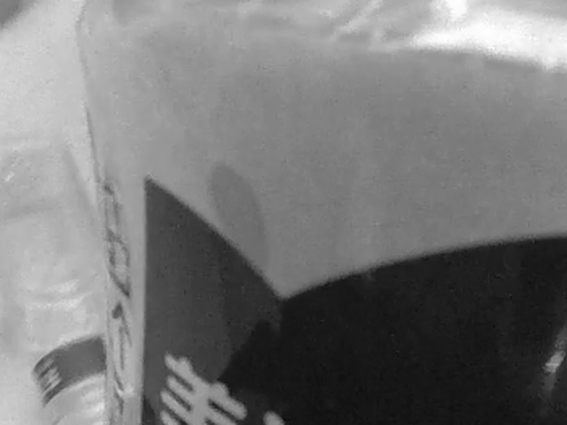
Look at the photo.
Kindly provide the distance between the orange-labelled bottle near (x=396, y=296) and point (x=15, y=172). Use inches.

Around 11.8 inches

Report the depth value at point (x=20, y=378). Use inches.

Around 11.8 inches

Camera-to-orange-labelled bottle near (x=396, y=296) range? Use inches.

Around 2.0 inches

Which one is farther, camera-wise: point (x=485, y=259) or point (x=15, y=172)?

Point (x=15, y=172)

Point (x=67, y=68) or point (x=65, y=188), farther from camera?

Point (x=67, y=68)

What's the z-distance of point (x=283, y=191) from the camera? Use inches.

Around 2.0 inches

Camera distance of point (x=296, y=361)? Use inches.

Around 2.0 inches

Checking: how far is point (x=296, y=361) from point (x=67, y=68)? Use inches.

Around 16.5 inches

